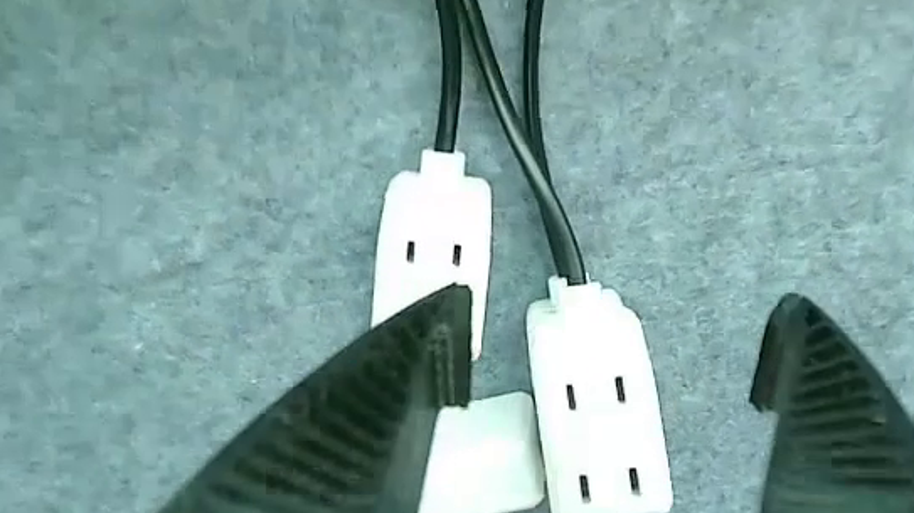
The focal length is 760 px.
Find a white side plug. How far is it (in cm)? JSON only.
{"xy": [593, 372], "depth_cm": 20.2}
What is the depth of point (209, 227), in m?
0.213
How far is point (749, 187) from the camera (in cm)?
21.6
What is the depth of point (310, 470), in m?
0.086
